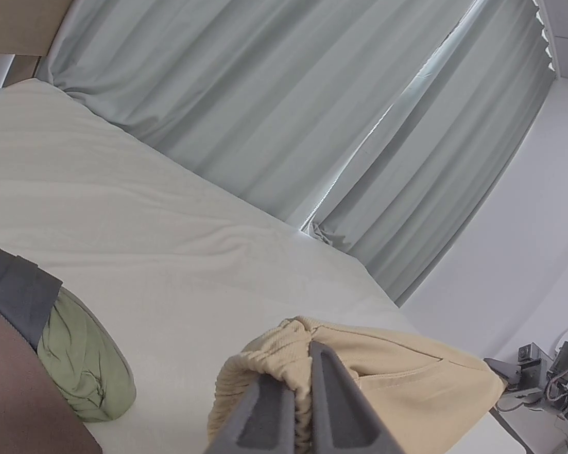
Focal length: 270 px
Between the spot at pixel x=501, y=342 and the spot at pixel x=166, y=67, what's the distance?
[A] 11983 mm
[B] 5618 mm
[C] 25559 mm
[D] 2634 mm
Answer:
D
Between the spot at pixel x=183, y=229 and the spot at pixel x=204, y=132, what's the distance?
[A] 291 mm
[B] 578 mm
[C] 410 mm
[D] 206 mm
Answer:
B
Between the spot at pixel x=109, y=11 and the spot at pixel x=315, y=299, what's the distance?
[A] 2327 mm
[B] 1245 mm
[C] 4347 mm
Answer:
B
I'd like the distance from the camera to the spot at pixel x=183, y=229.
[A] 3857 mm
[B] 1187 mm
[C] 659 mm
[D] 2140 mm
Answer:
C
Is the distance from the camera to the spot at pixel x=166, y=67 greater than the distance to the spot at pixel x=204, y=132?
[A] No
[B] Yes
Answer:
A
